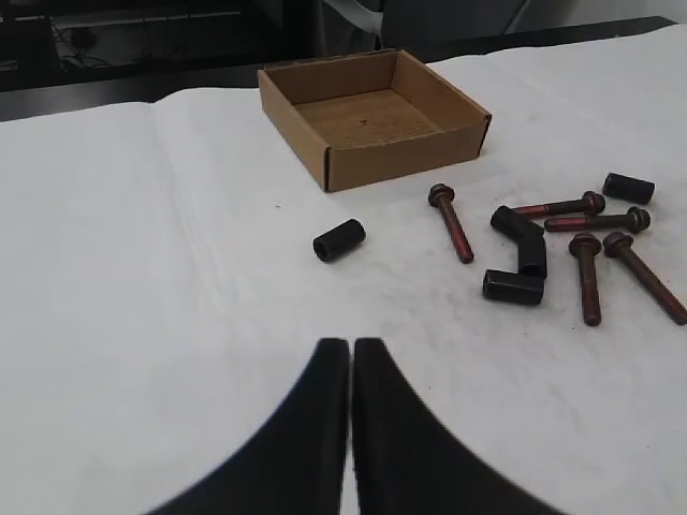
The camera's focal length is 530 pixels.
Operator: How distant is the spot at pixel column 435, row 222 from the spot at pixel column 364, row 62?
A) 22 centimetres B) 7 centimetres C) 13 centimetres
Robot: A)
Operator: What's the depth to the spot at pixel column 217, row 313?
A) 11 centimetres B) 22 centimetres C) 15 centimetres D) 31 centimetres
Robot: D)
Operator: Please report the distance between the lens and the spot at pixel column 589, row 202.
A) 27 centimetres B) 87 centimetres C) 59 centimetres D) 40 centimetres
Robot: D)
Operator: In terms of depth, which comes first from the camera: the spot at pixel column 364, row 62 or the spot at pixel column 250, row 267?
A) the spot at pixel column 250, row 267 B) the spot at pixel column 364, row 62
Robot: A)
Operator: I want to know how far the spot at pixel column 435, row 222 is from the camera.
A) 39 centimetres B) 19 centimetres C) 56 centimetres D) 28 centimetres
Robot: A)
Operator: The spot at pixel column 262, row 420 vs the spot at pixel column 352, row 161: is the first one nearer the camera?
A) Yes B) No
Robot: A)
